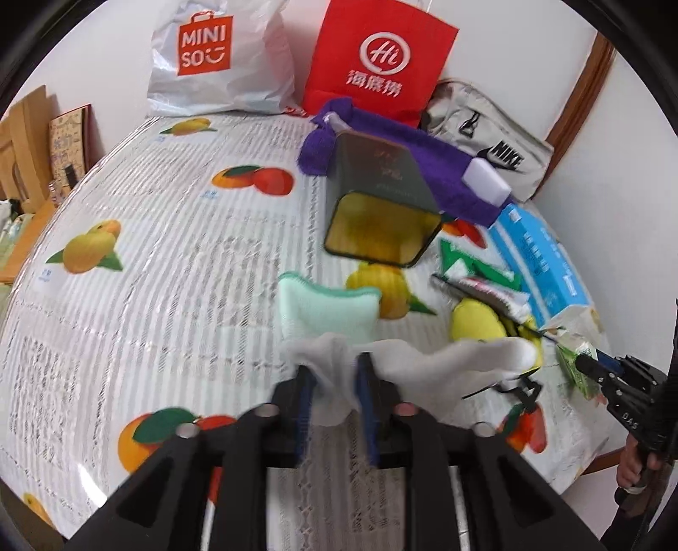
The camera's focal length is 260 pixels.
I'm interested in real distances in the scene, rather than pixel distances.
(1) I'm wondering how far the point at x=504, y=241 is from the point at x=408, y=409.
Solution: 30.7 cm
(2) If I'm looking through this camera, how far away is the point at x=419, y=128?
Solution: 46.8 cm
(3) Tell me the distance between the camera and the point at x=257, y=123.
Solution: 31.6 cm
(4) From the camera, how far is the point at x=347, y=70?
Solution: 32.1 cm
